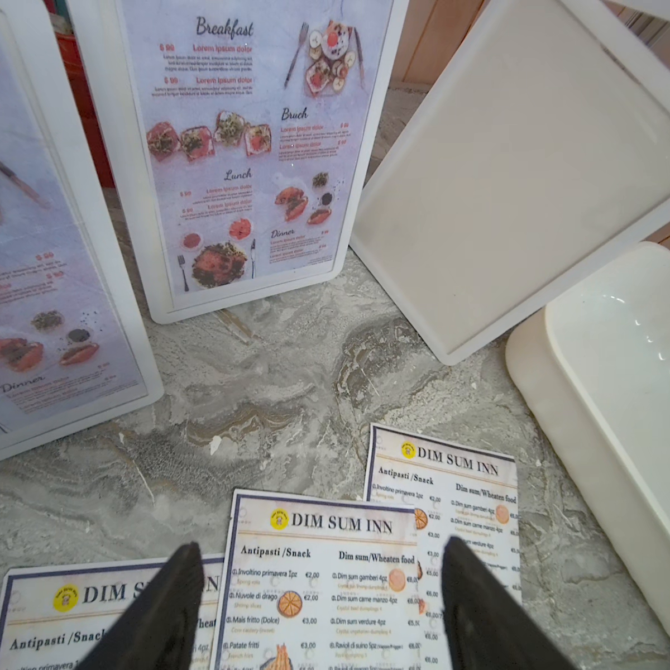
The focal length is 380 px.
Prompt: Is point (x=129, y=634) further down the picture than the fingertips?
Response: yes

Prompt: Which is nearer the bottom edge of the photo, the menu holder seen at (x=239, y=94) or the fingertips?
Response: the fingertips

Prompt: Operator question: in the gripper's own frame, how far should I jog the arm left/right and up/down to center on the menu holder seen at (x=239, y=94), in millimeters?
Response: left 43 millimeters / up 108 millimeters

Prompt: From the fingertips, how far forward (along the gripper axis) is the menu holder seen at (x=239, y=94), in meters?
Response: 0.168 meters

